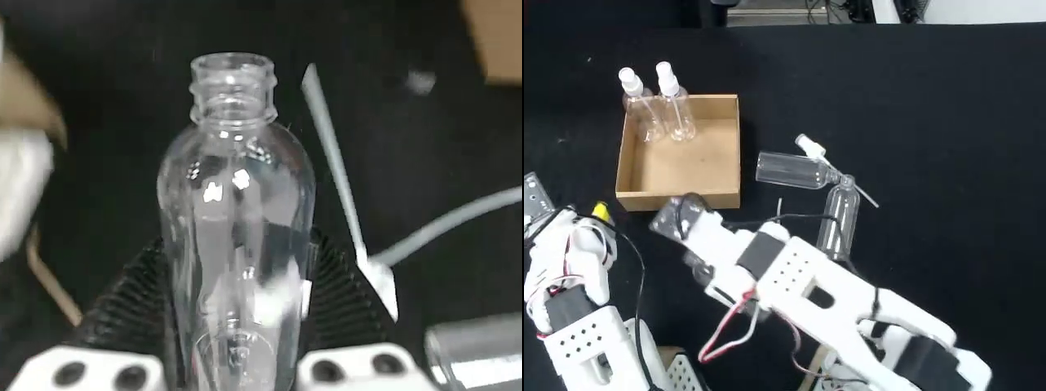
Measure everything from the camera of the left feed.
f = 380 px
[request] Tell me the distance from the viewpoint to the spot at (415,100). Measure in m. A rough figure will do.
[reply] Roughly 0.17 m.
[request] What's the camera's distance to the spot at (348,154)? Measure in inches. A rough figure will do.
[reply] 7 in from the camera.
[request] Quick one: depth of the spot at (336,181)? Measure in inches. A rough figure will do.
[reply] About 7 in from the camera.
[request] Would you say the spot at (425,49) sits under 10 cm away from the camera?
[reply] no
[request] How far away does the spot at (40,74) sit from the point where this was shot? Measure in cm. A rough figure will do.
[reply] Roughly 16 cm from the viewpoint.
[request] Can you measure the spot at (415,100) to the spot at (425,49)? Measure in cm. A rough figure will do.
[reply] Just about 2 cm.
